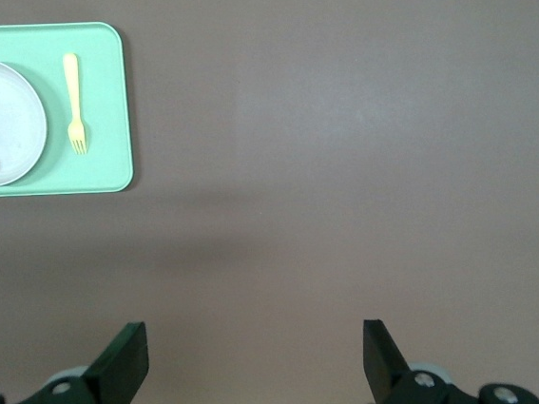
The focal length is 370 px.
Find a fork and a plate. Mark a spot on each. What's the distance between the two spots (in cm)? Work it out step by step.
Fork: pixel (75, 105), depth ≈ 58.5 cm
Plate: pixel (16, 116), depth ≈ 58.7 cm
Offset across the image ≈ 9.8 cm
Depth offset = 58.7 - 58.5 = 0.2 cm
Distance = √(offset across the image² + depth offset²) = √(9.8² + 0.2²) = 9.8 cm
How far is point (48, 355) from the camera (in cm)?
64.9
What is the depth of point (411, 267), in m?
0.627
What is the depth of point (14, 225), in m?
0.617
